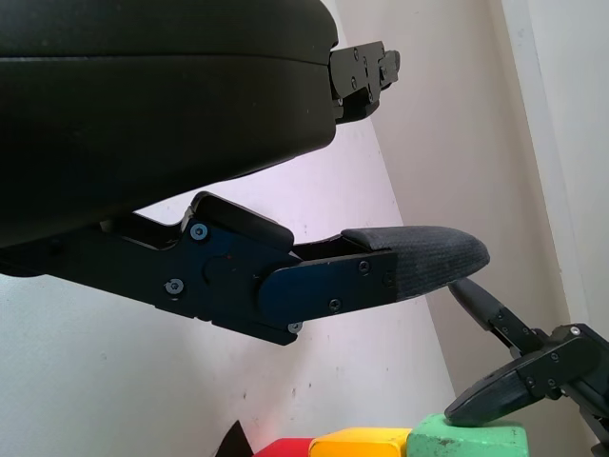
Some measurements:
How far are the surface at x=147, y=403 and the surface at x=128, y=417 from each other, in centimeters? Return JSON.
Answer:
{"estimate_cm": 1.0}
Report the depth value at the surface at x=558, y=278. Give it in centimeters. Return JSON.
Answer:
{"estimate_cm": 55.5}
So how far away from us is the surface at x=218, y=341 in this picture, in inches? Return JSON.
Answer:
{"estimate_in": 8.1}
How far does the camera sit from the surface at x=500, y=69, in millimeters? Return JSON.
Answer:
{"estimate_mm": 490}
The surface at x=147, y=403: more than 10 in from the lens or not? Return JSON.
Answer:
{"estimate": false}
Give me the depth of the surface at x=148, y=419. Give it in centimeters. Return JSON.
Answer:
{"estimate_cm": 16.0}
